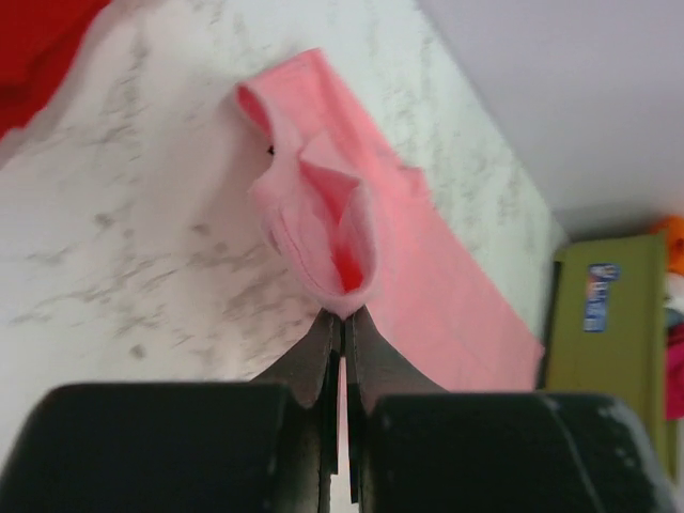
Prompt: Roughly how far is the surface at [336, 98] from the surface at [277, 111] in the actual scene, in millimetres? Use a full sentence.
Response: Measured point to point, the surface at [336, 98] and the surface at [277, 111] are 70 millimetres apart.

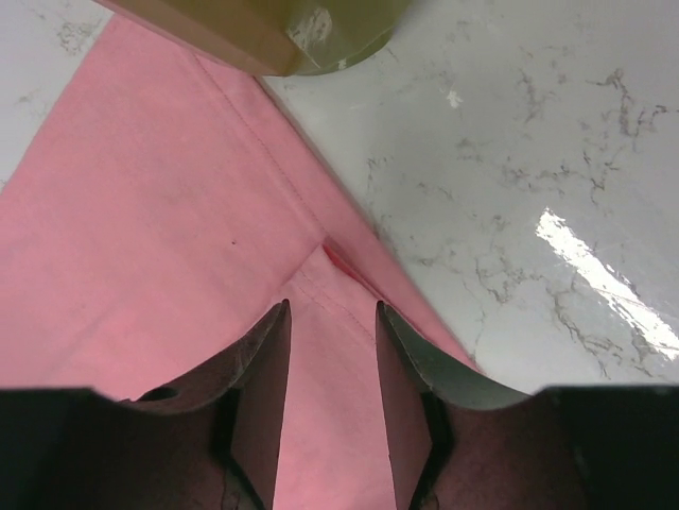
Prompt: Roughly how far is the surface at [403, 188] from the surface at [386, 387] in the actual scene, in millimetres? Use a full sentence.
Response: Measured point to point, the surface at [403, 188] and the surface at [386, 387] are 92 millimetres apart.

